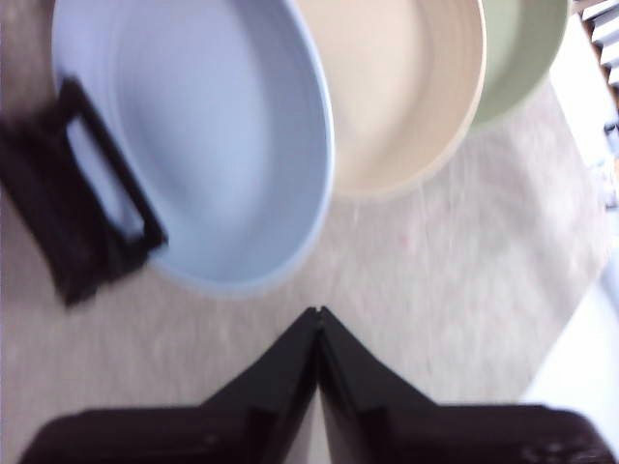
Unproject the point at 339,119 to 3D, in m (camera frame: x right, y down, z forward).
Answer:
(0.018, -0.088, 0.342)

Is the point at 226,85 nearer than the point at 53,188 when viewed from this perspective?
Yes

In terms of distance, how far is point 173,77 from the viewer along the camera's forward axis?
25.7 cm

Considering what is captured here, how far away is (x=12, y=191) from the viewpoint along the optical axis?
253mm

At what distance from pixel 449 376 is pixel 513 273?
177 mm

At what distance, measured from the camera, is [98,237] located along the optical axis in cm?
27.5

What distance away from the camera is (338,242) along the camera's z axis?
1.391 ft

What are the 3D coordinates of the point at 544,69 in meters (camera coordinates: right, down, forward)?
(0.187, -0.135, 0.363)

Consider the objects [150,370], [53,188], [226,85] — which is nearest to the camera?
[226,85]

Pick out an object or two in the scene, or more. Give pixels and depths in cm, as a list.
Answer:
- rack prong [78, 222]: 26.8 cm

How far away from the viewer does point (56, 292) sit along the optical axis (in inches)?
11.08

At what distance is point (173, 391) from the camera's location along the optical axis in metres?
0.319

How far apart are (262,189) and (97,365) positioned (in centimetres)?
17.0

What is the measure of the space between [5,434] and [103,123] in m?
0.197

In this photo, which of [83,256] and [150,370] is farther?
[150,370]

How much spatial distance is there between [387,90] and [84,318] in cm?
26.1

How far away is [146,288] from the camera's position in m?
0.322

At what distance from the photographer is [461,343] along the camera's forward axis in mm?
490
